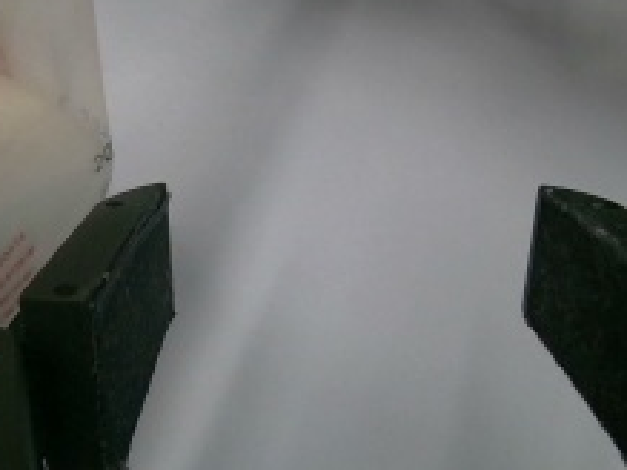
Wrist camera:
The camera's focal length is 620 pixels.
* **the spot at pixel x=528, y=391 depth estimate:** 0.197 meters
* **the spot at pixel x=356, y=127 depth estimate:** 0.231 meters
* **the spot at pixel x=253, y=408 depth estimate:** 0.175 meters
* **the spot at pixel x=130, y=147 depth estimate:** 0.206 meters
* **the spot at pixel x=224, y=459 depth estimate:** 0.167 meters
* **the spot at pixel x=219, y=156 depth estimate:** 0.212 meters
